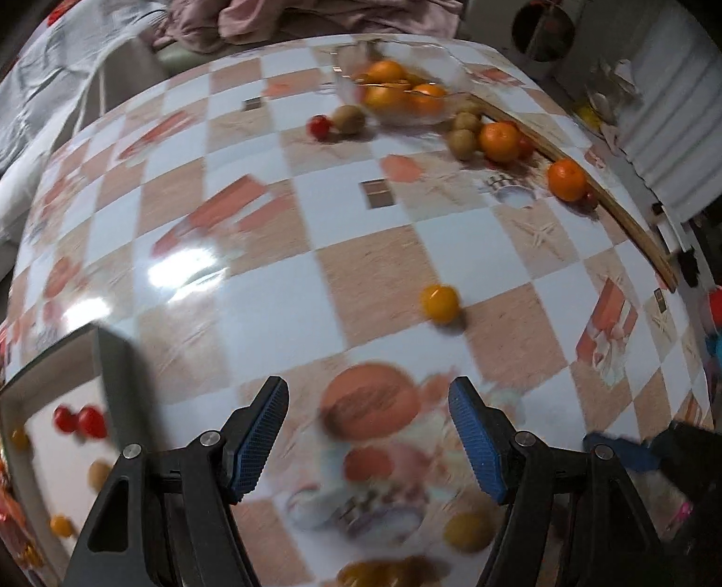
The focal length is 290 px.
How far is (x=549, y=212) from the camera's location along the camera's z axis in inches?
7.88

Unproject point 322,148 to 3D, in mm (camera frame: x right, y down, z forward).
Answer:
(-31, -114, 206)

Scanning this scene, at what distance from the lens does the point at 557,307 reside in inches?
6.63

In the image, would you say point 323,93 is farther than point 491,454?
Yes

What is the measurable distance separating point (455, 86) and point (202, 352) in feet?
1.008

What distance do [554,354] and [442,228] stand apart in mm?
114

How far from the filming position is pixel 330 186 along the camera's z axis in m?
0.192

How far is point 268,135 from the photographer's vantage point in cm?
21.2

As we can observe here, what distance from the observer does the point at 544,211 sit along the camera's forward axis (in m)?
0.200

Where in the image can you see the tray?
[107, 355]

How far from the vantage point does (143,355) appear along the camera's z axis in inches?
5.61

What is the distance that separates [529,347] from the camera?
0.516 feet

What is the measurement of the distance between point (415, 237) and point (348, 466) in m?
0.140

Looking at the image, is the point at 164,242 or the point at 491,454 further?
the point at 164,242

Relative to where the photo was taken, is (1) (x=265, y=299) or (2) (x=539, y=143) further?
(2) (x=539, y=143)

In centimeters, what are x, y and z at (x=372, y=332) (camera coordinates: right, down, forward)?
(0.6, 2.1, 15.7)

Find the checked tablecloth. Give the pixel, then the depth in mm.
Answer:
(271, 276), 165 mm

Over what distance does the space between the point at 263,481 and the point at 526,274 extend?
20.9cm

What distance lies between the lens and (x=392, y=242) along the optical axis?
0.584 ft
